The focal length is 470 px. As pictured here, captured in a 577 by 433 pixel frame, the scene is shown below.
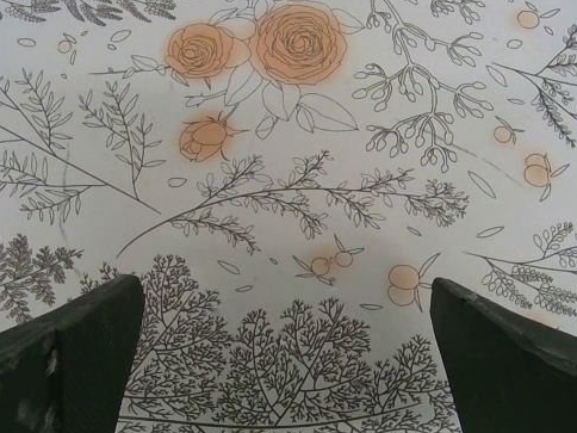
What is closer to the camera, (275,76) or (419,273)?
(419,273)

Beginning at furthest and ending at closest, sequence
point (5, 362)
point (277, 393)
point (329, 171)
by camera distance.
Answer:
1. point (329, 171)
2. point (277, 393)
3. point (5, 362)

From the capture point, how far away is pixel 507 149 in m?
0.183

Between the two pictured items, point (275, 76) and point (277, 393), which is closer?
point (277, 393)

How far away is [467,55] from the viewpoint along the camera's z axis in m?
0.194

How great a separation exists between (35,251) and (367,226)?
0.125m

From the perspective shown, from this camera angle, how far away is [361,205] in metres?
0.177

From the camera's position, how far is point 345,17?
0.199 meters

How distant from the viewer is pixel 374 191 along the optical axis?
178mm

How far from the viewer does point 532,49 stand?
0.639 ft

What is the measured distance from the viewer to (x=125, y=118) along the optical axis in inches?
7.34

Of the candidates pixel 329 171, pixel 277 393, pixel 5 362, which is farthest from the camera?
pixel 329 171

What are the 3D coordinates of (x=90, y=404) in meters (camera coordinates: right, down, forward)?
(-0.045, 0.042, 0.103)

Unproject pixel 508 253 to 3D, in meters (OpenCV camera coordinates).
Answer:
(0.081, 0.014, 0.172)

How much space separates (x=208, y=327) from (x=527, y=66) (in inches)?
6.46

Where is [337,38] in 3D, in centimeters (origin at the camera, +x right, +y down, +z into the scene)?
(2.1, -7.4, 19.6)

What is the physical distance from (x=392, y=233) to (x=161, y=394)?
0.101m

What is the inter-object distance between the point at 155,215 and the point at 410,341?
0.341ft

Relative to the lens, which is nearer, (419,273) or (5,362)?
(5,362)

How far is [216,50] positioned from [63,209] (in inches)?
3.48

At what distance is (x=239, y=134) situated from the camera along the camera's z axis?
18.5cm

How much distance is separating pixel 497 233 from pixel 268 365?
0.318 ft

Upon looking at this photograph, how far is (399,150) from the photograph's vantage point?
183 millimetres
